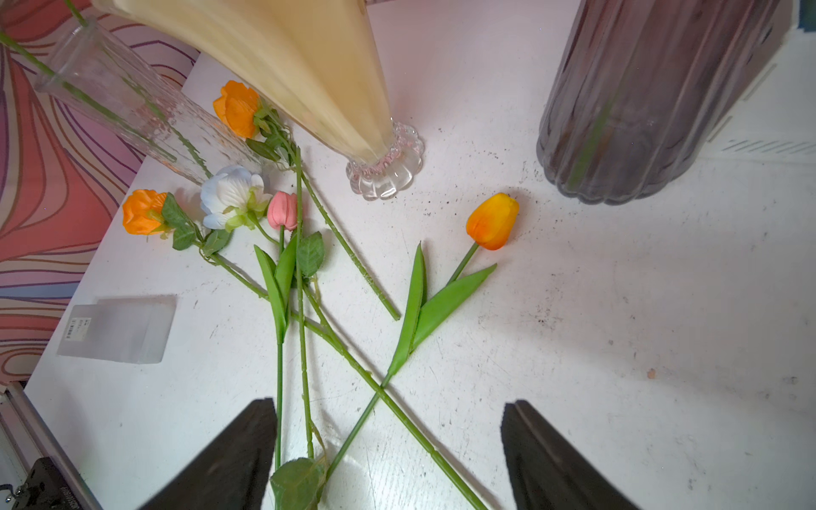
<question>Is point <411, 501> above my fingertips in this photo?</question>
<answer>no</answer>
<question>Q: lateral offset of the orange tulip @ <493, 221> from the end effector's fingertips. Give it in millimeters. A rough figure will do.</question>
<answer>79 millimetres to the right</answer>
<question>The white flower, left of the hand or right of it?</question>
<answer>left</answer>
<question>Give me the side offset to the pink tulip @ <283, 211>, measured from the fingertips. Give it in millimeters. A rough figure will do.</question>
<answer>130 millimetres to the left</answer>
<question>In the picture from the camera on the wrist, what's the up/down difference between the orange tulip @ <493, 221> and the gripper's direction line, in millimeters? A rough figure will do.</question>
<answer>6 millimetres up</answer>
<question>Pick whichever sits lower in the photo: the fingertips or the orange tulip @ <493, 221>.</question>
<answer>the fingertips</answer>
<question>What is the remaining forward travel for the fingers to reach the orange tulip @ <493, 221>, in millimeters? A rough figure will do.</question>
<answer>157 millimetres</answer>
